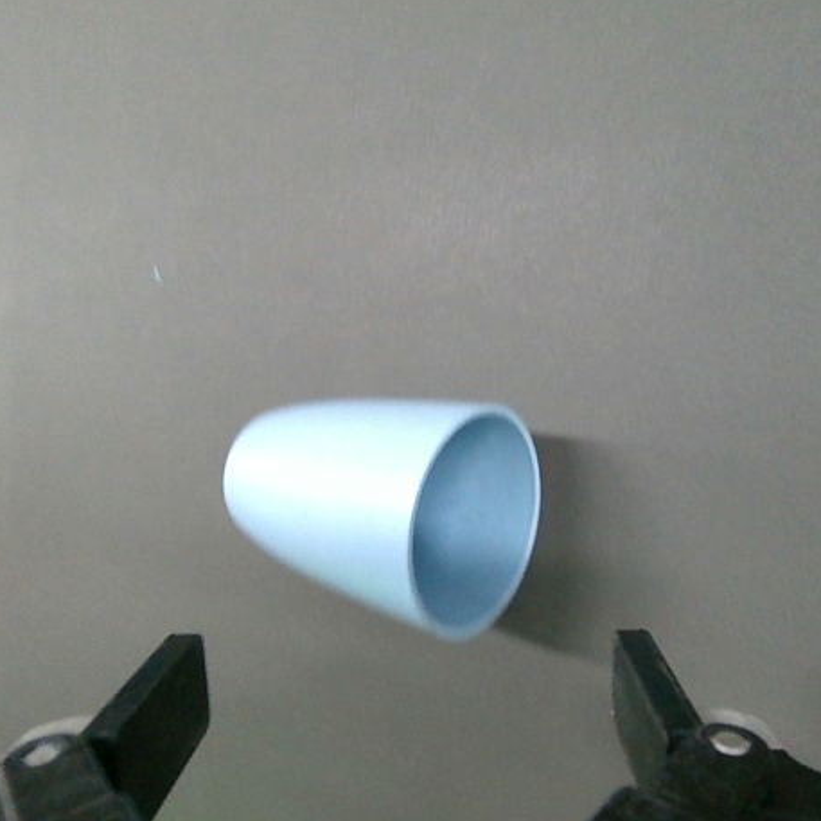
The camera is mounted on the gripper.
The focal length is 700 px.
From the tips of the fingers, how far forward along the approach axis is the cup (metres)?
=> 0.044
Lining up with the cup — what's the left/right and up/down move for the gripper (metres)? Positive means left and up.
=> (0.006, 0.032)
